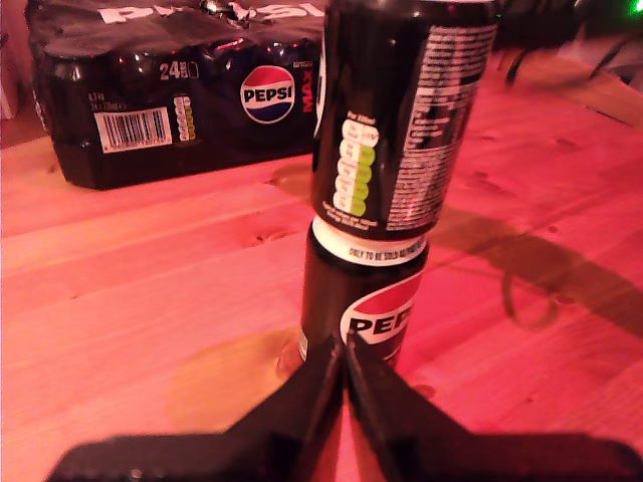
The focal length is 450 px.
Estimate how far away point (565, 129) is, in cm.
65.7
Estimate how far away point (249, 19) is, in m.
0.51
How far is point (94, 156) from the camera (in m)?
0.41
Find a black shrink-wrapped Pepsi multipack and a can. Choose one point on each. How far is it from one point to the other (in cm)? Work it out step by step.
Black shrink-wrapped Pepsi multipack: pixel (155, 89), depth ≈ 40.4 cm
Can: pixel (403, 64), depth ≈ 15.3 cm
Difference across the image ≈ 19.4 cm
Depth difference = 40.4 - 15.3 = 25.1 cm
Distance = √(difference across the image² + depth difference²) = √(19.4² + 25.1²) = 31.7 cm
